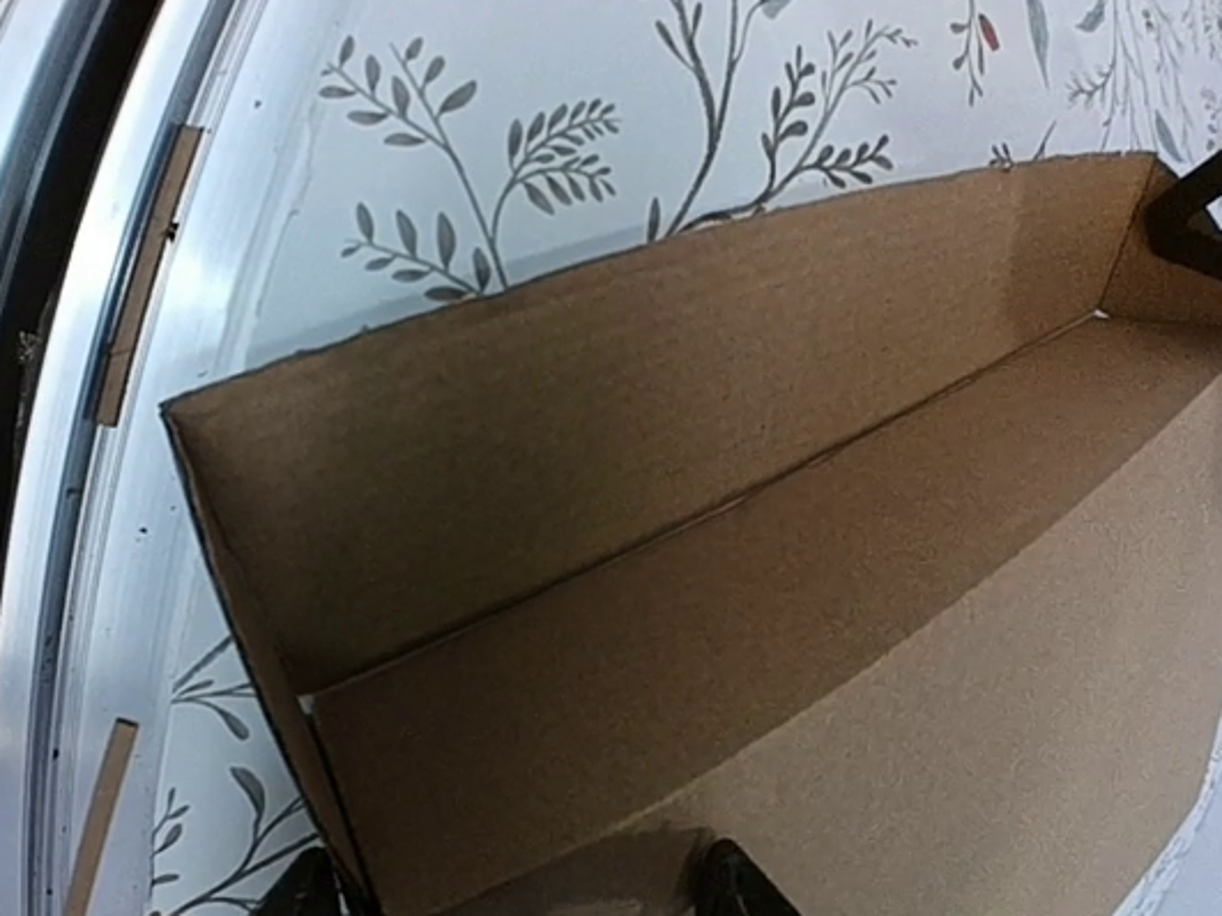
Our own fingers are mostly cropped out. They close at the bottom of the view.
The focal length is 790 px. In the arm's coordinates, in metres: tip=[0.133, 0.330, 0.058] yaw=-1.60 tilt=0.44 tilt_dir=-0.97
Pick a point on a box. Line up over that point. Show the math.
Box: pixel (689, 530)
Spot straight below the gripper: (516, 884)
Gap right in the picture ≈ 0.054 m
Gap up in the picture ≈ 0.033 m
Picture right, in the arm's axes = (cos(yaw), sin(yaw)) = (cos(-1.60), sin(-1.60)) = (-0.029, -1.000)
Picture up, in the arm's axes = (-sin(yaw), cos(yaw)) = (1.000, -0.029)
Move = gap right · picture right + gap up · picture up = 0.054 · (-0.029, -1.000) + 0.033 · (1.000, -0.029) = (0.031, -0.055) m
Goal = tip + move = (0.133, 0.330) + (0.031, -0.055) = (0.164, 0.275) m
Distance to move = √(0.031² + (-0.055)²) = 0.063 m
Lined up to begin with (within 0.02 m)? 0.063 ≥ 0.02, so no
